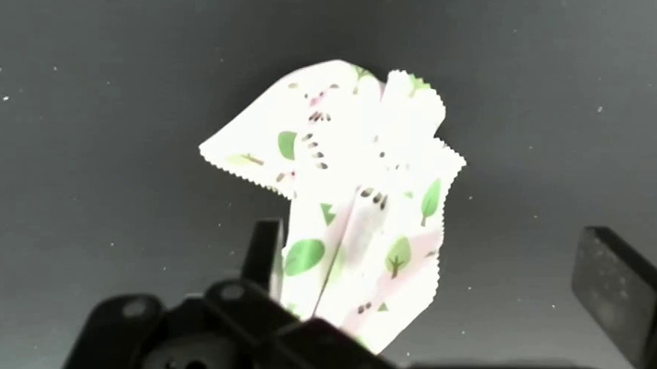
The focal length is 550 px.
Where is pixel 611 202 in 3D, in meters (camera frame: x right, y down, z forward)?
(0.144, 0.009, 0.279)

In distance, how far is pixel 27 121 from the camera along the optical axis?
0.253 m

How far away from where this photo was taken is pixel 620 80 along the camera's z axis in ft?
0.812

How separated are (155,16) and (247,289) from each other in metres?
0.158

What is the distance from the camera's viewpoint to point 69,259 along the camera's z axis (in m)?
0.292

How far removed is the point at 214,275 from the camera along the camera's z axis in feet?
0.979

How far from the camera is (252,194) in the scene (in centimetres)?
27.4

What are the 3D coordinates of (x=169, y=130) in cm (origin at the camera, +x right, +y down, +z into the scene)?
(-7.4, -2.5, 25.6)

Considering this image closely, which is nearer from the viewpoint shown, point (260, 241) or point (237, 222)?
point (260, 241)

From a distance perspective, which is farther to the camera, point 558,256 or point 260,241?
point 558,256

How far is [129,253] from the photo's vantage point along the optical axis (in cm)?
29.1

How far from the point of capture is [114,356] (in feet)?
0.307

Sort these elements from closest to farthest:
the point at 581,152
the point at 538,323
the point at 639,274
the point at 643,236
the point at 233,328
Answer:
the point at 233,328 < the point at 639,274 < the point at 581,152 < the point at 643,236 < the point at 538,323

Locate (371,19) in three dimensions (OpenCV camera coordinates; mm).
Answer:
(18, -71, 233)

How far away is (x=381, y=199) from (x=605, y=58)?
0.385ft

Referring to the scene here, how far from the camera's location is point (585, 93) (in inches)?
9.86

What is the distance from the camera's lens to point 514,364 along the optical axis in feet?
1.104

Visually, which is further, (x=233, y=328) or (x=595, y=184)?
(x=595, y=184)

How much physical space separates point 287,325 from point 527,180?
0.204m

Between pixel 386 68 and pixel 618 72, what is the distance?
10.5 cm

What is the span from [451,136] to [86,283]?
0.210 meters

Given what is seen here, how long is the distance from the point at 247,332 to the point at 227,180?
0.569 ft

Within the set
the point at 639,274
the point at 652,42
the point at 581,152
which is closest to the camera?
the point at 639,274
